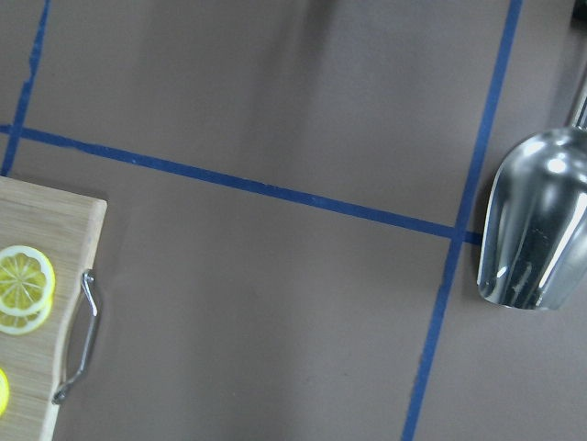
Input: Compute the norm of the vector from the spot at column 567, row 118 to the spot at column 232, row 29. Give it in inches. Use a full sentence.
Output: The straight-line distance between the spot at column 567, row 118 and the spot at column 232, row 29 is 11.6 inches.
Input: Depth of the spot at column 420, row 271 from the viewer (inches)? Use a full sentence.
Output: The camera is separated from the spot at column 420, row 271 by 14.3 inches.
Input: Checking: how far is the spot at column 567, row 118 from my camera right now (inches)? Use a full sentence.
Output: The estimated depth of the spot at column 567, row 118 from the camera is 13.9 inches.
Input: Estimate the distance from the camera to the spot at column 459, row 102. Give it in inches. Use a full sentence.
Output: Seen from the camera, the spot at column 459, row 102 lies at a depth of 14.3 inches.
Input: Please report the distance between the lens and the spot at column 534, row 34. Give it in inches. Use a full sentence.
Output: From where the picture was taken, the spot at column 534, row 34 is about 14.2 inches away.
